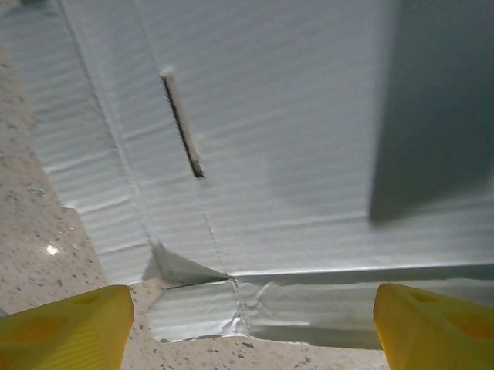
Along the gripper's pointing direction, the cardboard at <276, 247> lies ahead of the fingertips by 2.6 centimetres.
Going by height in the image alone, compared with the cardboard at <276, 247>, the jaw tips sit lower.
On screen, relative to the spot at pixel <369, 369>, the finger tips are higher.
